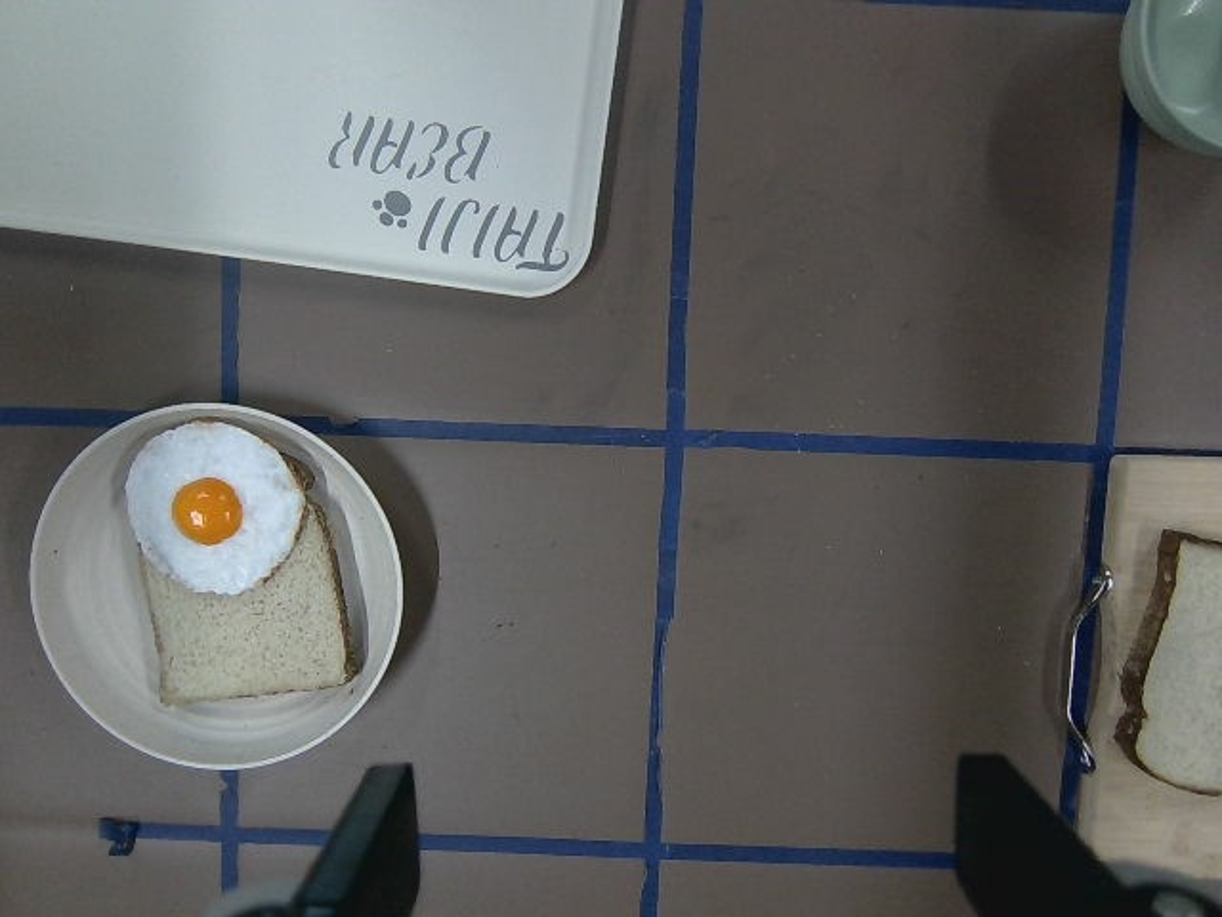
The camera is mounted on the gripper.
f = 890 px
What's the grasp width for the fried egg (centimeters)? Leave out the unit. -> 9.4
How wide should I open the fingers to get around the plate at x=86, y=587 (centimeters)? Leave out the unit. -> 19.8
